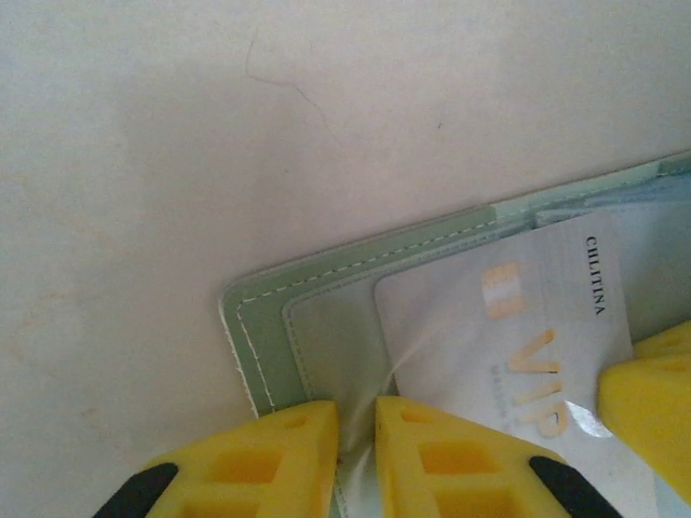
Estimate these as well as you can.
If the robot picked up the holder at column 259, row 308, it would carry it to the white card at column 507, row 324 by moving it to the right in the frame.
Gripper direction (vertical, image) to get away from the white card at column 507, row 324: down.
